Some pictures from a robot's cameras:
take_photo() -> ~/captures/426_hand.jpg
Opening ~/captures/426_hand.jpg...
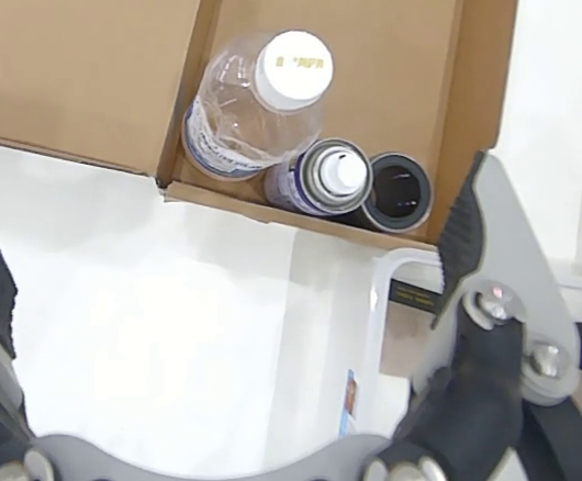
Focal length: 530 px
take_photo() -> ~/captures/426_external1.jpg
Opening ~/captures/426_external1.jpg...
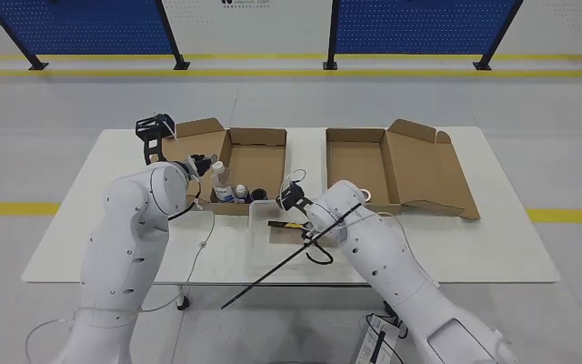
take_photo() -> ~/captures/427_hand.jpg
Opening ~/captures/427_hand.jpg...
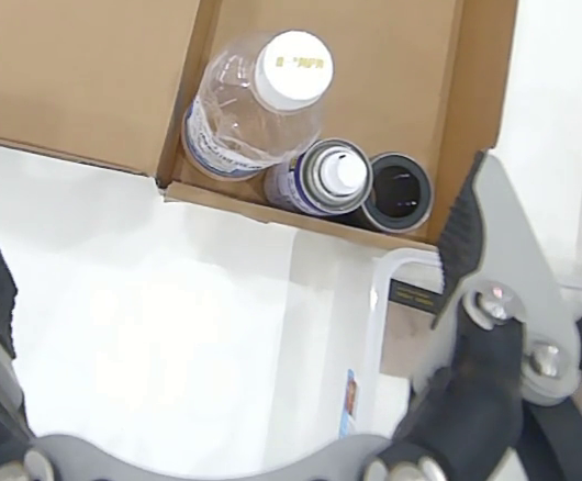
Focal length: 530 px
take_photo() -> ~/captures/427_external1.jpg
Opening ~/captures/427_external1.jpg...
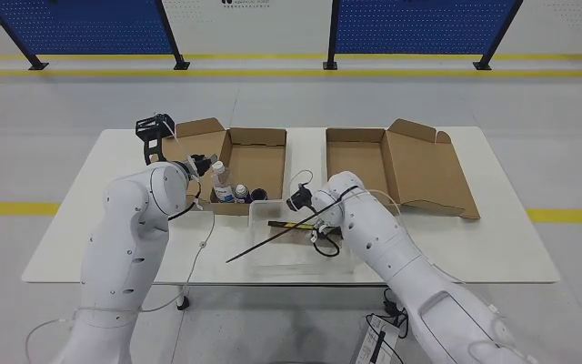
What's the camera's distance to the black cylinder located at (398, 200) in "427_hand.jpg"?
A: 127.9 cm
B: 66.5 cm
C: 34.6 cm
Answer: C
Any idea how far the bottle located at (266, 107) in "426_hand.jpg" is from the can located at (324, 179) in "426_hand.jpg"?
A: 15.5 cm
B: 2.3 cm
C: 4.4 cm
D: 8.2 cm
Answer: D
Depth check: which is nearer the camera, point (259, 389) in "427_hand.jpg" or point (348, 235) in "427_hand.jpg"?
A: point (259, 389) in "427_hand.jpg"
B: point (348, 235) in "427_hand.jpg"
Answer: B
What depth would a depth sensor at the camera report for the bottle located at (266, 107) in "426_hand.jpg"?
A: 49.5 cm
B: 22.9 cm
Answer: B
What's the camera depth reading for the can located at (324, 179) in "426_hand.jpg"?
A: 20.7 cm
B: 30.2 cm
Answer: B
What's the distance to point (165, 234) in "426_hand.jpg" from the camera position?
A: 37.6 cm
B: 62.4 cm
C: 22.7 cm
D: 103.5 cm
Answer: A
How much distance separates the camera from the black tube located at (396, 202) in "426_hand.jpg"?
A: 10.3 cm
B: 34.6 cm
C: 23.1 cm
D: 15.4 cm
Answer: B
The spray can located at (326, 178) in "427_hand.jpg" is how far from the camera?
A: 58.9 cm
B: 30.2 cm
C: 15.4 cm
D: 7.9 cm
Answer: B
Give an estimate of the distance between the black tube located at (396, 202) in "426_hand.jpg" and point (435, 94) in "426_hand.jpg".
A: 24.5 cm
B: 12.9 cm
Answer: B
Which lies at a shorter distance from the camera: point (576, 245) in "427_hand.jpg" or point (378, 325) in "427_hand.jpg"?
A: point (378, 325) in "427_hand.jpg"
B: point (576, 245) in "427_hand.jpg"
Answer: A
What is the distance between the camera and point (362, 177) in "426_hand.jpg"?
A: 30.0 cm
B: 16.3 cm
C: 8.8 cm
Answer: A
